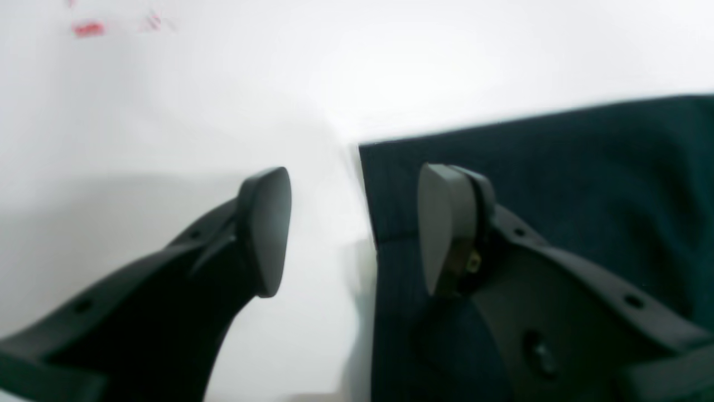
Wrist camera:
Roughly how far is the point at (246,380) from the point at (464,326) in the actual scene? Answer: around 5.3 in
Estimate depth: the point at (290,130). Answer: around 7.7 in
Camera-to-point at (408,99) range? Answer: around 7.6 in
